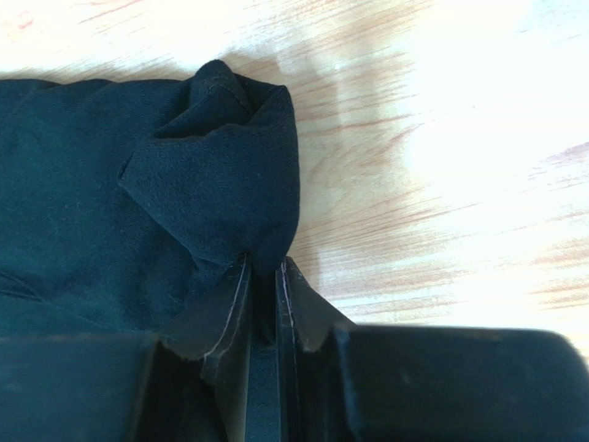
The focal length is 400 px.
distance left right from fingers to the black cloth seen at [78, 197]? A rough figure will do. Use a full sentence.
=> The off-center distance of the black cloth seen at [78, 197] from the gripper centerline is 8cm to the left.
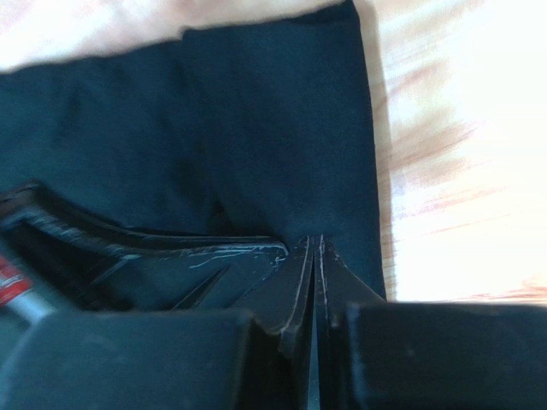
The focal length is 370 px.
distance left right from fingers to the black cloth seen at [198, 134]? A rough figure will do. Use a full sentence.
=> The off-center distance of the black cloth seen at [198, 134] from the gripper centerline is 6cm to the left.
